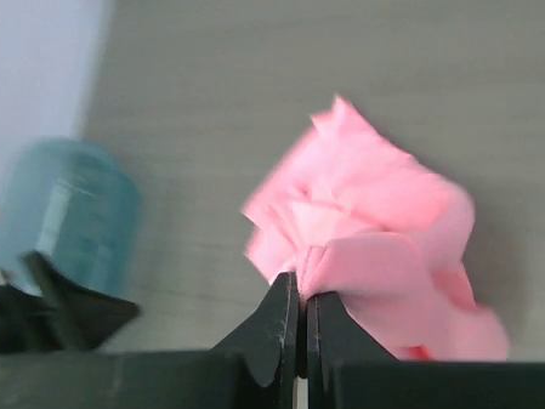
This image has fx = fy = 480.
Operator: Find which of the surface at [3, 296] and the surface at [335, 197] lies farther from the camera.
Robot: surface at [335, 197]
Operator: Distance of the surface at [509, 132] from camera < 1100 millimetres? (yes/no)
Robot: Yes.
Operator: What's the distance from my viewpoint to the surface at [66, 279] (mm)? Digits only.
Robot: 421
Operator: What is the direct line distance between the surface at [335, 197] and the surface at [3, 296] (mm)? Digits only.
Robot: 320
